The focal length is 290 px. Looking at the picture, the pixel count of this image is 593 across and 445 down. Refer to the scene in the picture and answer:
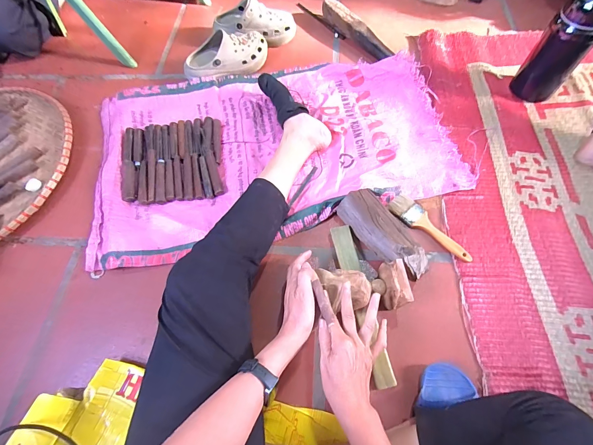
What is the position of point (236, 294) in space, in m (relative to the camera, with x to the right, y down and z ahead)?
(-0.091, 0.108, 0.443)

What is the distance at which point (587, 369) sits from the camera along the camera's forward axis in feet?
1.54

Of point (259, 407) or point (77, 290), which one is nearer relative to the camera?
point (259, 407)

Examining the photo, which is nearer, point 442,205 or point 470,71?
point 442,205

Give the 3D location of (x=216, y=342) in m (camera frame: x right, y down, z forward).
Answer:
(-0.108, 0.162, 0.397)

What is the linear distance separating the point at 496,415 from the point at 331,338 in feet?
0.70

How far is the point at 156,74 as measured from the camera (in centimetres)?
88.9

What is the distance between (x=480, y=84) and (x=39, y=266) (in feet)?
3.71

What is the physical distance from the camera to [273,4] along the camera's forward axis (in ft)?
3.23

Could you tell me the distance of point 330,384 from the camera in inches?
15.43

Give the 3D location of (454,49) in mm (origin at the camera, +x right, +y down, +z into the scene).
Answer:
(437, -479, 817)

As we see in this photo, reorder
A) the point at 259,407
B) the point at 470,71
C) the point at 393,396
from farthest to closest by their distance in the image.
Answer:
the point at 470,71 > the point at 393,396 > the point at 259,407

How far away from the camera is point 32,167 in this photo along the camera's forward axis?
70.9cm

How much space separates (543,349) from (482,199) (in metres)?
0.29

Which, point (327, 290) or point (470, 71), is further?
point (470, 71)

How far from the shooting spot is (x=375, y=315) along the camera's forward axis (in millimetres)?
446

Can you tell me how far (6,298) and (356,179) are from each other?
0.78m

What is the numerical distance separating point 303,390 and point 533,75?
0.85 metres

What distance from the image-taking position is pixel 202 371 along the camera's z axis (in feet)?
1.26

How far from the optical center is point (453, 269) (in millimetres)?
555

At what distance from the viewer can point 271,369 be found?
1.267 feet

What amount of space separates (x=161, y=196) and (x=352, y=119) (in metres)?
0.48

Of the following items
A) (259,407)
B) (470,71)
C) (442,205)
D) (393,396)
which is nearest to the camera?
(259,407)
